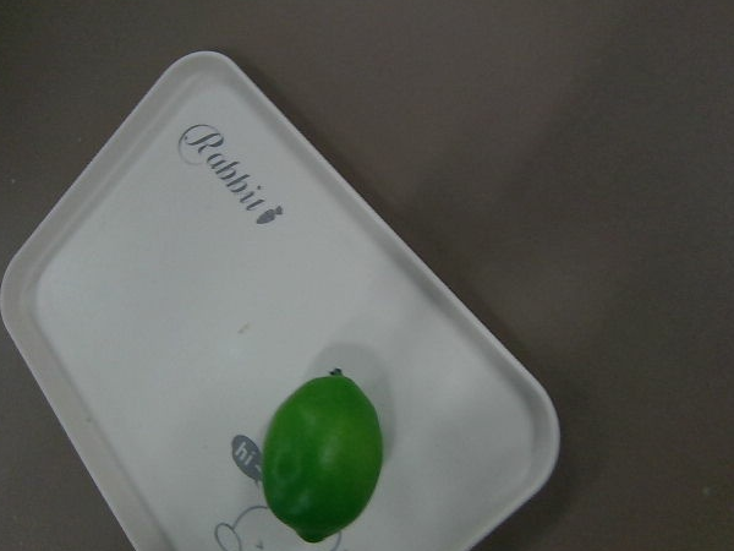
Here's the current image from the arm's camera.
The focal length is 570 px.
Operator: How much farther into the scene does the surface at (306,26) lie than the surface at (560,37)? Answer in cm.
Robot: 5
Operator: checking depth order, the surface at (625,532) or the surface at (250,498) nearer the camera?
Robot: surface at (625,532)
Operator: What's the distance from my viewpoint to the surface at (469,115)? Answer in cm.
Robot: 28
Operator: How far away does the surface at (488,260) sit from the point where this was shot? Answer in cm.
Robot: 27
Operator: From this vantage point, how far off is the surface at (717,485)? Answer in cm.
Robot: 23
